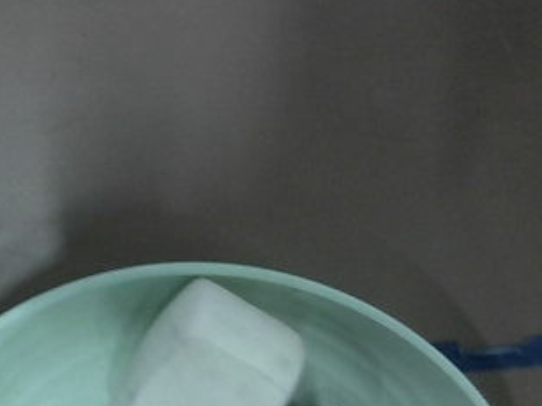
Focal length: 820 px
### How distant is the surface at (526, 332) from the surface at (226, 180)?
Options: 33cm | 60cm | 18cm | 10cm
10cm

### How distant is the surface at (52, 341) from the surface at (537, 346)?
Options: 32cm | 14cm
14cm

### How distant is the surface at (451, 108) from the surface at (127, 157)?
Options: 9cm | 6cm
9cm

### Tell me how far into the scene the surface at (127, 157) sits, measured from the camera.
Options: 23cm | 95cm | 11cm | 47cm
23cm

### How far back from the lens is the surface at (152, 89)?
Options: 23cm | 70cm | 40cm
23cm

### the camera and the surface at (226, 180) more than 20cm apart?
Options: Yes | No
Yes

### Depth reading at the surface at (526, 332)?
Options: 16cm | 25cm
25cm

